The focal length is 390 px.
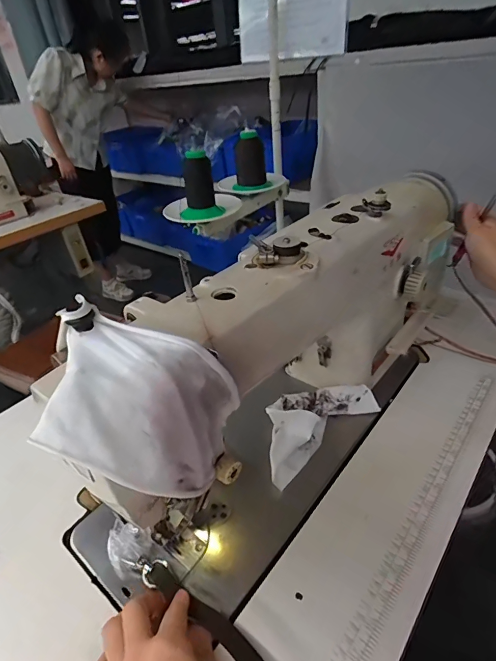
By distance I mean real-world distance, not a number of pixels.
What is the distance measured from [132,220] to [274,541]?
259.9cm

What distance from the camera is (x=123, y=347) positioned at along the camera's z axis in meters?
0.233

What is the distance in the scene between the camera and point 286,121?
1593mm

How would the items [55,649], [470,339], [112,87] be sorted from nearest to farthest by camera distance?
[55,649] → [470,339] → [112,87]

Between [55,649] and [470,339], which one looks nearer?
[55,649]

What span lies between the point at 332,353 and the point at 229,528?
0.233m

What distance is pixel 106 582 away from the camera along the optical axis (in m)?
0.355

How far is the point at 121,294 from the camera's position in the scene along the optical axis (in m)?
2.261

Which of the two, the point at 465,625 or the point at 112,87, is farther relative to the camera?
the point at 112,87

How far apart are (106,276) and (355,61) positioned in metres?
1.649

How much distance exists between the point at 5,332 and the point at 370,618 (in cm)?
125.1

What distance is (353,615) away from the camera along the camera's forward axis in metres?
0.320

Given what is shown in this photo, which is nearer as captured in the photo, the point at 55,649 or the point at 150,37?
the point at 55,649

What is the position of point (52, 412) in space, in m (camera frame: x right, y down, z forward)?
(-0.106, 0.045, 0.213)

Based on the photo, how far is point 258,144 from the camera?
0.659m

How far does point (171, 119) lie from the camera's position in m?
2.183

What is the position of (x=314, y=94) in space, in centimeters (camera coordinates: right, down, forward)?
(24.1, -84.8, 141.4)

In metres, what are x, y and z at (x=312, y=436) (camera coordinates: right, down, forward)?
(0.076, 0.125, 0.460)

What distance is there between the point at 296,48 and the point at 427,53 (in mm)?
1069

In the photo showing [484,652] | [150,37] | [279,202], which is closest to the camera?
[484,652]

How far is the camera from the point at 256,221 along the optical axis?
2264mm

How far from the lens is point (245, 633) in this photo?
31.3cm

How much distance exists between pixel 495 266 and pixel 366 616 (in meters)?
0.420
